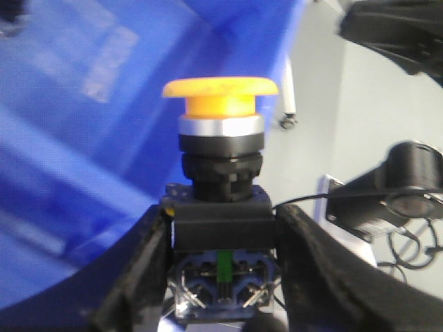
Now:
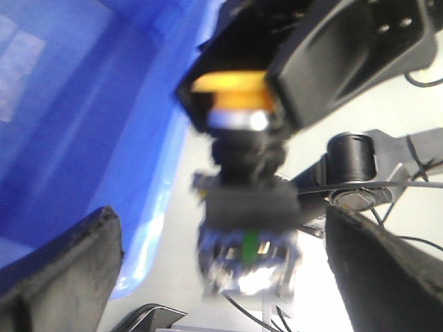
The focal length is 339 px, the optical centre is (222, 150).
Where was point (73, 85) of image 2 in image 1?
[158, 75]
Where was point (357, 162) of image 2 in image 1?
[420, 170]
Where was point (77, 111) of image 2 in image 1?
[161, 99]
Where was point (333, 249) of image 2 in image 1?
on the gripper
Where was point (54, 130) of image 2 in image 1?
[141, 113]
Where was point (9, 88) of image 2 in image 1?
[108, 73]
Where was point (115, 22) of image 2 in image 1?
[196, 22]
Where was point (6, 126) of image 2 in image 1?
[104, 105]
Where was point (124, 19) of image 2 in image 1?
[203, 20]
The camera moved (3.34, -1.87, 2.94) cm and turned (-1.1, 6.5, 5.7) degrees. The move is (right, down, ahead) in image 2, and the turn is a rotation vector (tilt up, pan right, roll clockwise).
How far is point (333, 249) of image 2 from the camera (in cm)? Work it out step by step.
Match in image 1: it moves with the camera, so can't triangulate
Depth ≈ 10.7 cm
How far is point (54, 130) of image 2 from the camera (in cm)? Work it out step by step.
Match in image 1: (141, 113)
Lens distortion: small
Without the rotation = (141, 113) rotated by (1.1, -6.5, -5.7) degrees = (95, 115)
Disparity in x = 95 − 54 = 41 px
Pixels from centre = 95 − 222 = -127 px
Depth = (focal length × move right − pixels from centre × move ahead) ÷ disparity = (339 × 3.34 − (-127) × 2.94) ÷ 41 = (1132.26 − (-373.38)) ÷ 41 = 1505.64 ÷ 41 = 36.7 cm
